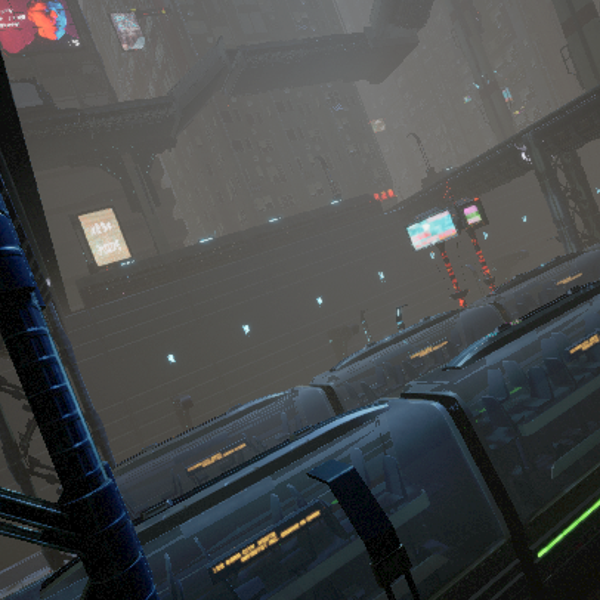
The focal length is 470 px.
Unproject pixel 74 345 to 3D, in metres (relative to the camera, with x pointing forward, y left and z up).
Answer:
(28.29, 13.61, -2.75)

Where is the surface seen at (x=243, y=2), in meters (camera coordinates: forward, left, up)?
(48.64, 5.79, 29.94)

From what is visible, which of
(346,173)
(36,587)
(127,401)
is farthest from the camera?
(346,173)

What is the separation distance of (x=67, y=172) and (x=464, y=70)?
63.1 m

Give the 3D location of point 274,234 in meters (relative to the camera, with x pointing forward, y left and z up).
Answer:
(35.22, 1.95, 4.82)

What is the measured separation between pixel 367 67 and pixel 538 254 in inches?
955

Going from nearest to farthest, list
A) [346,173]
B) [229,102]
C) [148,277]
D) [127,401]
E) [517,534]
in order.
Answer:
[517,534] → [127,401] → [148,277] → [229,102] → [346,173]

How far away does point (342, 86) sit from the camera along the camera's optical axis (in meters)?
53.8

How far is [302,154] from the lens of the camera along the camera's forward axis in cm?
4842

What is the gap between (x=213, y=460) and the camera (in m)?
13.3

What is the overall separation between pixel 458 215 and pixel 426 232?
1.83 metres

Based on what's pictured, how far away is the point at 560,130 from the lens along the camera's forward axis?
1057 inches

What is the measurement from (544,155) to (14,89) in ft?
135

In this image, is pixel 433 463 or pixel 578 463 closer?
pixel 433 463

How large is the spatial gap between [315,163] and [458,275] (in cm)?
1868

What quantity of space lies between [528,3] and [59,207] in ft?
221

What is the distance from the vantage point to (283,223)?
35.9 meters

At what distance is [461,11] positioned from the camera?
51.7m

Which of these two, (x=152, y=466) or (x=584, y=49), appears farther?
(x=584, y=49)

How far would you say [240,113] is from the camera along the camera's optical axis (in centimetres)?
4634

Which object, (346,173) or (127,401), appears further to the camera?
(346,173)

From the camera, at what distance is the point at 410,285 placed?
38.9 meters

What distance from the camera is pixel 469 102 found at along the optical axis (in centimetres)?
7723
